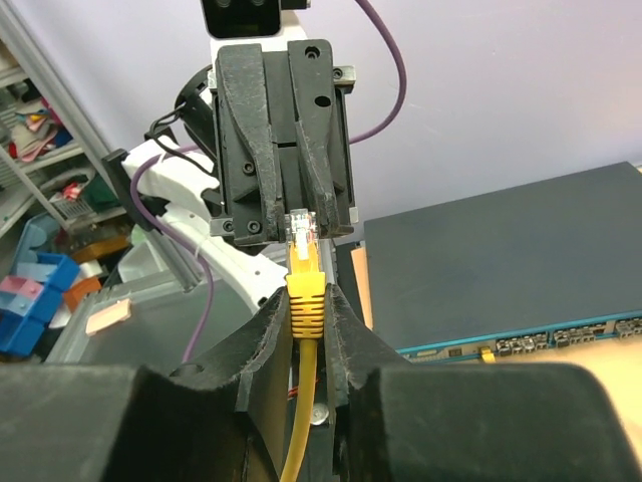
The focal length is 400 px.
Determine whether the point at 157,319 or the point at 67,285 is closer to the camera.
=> The point at 157,319
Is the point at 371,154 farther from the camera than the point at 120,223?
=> No
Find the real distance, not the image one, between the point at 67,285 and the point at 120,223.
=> Approximately 43.2 centimetres
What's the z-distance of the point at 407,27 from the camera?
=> Approximately 58.2 centimetres
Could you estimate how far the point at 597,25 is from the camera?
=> Approximately 59.3 centimetres
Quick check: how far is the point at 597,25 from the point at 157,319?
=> Approximately 88.7 centimetres
